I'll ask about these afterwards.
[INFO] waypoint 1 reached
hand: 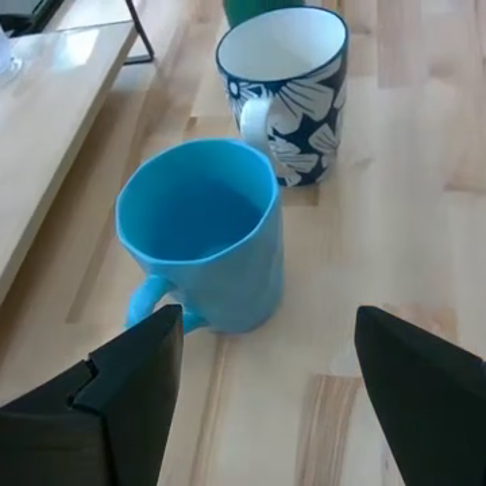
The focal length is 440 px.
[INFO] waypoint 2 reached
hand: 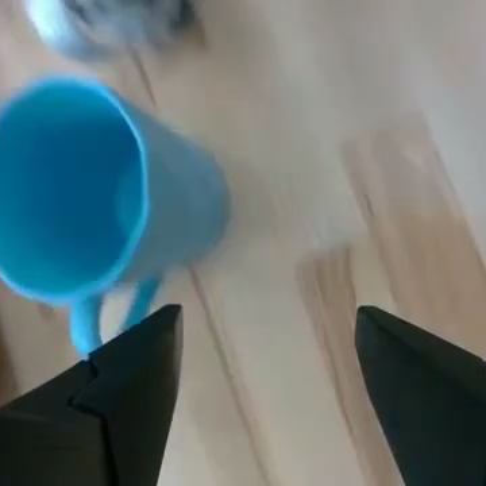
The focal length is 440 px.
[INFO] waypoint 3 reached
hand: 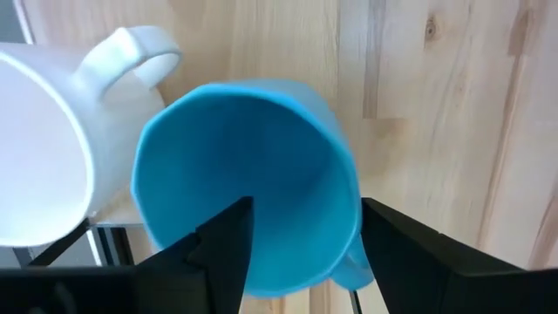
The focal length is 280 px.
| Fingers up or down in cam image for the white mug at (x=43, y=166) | up |
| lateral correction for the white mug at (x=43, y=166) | left |
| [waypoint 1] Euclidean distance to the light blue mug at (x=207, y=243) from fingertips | 7.9 inches |
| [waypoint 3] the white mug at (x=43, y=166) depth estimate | 4.5 inches |
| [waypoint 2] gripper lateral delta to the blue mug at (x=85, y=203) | left 3.5 inches |
